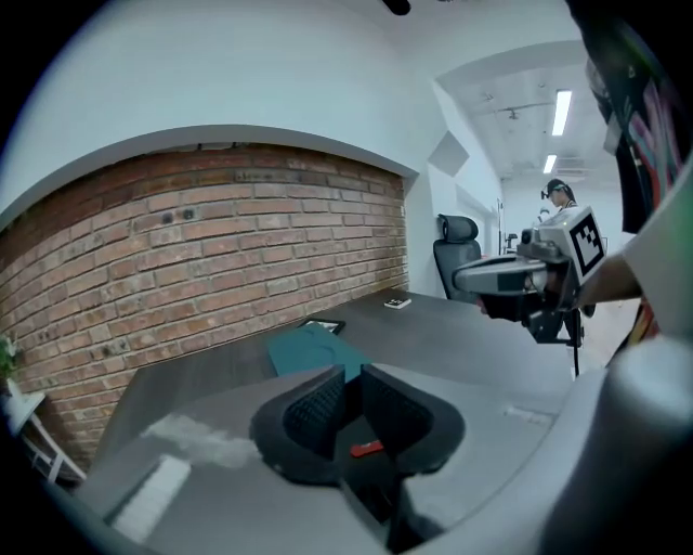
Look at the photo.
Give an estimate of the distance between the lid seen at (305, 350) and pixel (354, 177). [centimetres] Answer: 77.1 centimetres
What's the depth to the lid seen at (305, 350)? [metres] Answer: 0.329 metres
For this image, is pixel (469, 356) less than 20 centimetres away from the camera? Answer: No
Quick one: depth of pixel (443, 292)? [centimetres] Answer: 89.8 centimetres
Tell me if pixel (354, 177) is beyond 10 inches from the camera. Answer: Yes
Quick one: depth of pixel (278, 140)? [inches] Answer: 17.0 inches
